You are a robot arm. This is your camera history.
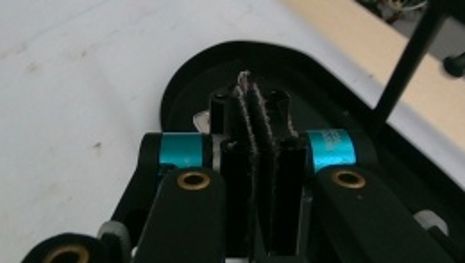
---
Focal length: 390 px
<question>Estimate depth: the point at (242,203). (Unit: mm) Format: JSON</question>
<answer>{"answer_mm": 83}</answer>
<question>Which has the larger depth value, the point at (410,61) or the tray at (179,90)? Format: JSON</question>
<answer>{"answer": "tray at (179,90)"}</answer>
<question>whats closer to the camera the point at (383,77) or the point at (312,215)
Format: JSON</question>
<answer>{"answer": "point at (312,215)"}</answer>
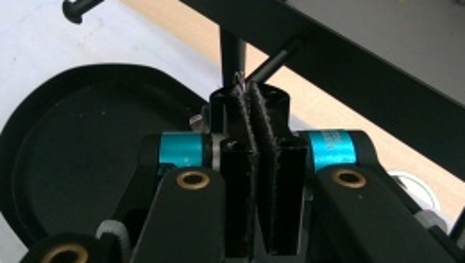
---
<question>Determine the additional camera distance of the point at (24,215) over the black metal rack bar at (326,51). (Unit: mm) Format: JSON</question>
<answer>{"answer_mm": 149}</answer>
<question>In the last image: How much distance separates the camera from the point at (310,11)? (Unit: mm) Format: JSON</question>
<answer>{"answer_mm": 1332}</answer>
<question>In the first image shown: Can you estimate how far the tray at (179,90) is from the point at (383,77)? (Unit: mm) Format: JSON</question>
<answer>{"answer_mm": 195}</answer>
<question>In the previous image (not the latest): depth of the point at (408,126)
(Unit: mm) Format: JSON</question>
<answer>{"answer_mm": 352}</answer>
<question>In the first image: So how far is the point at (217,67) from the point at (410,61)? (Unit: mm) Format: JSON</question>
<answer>{"answer_mm": 189}</answer>
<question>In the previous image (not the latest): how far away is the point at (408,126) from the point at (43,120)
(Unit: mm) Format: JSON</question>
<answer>{"answer_mm": 332}</answer>
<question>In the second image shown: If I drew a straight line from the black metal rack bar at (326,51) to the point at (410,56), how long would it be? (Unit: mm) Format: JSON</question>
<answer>{"answer_mm": 1271}</answer>
